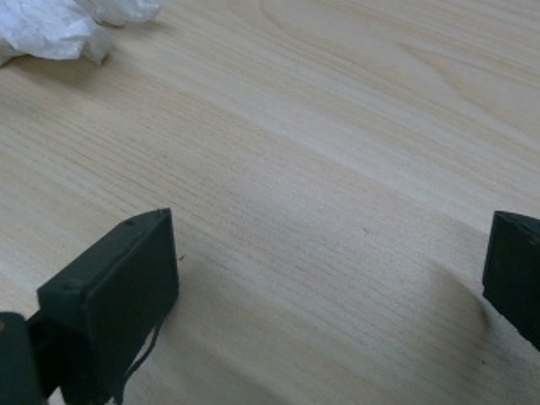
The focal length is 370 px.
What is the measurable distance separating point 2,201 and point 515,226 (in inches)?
5.47

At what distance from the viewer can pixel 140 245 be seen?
0.07 m

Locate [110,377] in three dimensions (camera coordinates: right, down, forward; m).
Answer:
(-0.026, 0.029, 0.062)

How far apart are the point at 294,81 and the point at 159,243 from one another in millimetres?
89

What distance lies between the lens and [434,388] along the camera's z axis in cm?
8.8

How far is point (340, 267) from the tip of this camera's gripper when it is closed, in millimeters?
15

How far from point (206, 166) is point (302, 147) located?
0.03m

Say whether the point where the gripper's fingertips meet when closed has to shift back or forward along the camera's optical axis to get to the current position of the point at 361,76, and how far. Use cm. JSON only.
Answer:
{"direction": "forward", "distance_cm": 3.0}

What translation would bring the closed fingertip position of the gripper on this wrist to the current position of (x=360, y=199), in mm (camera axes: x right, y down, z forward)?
(11, -7, 3)

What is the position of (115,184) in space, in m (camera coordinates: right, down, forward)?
(-0.048, -0.006, 0.119)

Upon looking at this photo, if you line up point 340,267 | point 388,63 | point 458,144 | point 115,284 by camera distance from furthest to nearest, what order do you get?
point 388,63
point 458,144
point 340,267
point 115,284

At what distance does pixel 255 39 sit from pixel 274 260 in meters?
0.10

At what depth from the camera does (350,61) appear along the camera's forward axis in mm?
146

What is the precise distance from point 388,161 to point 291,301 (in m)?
0.06

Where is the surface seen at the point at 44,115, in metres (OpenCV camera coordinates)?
(-0.078, -0.030, 0.133)

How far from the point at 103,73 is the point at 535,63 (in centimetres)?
17.5

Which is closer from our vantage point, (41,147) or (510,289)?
(510,289)

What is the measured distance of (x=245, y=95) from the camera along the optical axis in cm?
13.7

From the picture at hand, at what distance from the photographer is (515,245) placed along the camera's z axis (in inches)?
2.88

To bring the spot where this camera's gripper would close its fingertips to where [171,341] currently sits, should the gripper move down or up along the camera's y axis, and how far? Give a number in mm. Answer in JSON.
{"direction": "down", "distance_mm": 29}

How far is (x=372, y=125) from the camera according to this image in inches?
5.10

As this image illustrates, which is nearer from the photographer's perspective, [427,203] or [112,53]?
[427,203]

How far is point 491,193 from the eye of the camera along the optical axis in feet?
0.38

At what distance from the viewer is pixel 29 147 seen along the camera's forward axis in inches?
4.97

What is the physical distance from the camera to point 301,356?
0.09m

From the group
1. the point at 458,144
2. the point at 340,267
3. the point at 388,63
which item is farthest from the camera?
the point at 388,63
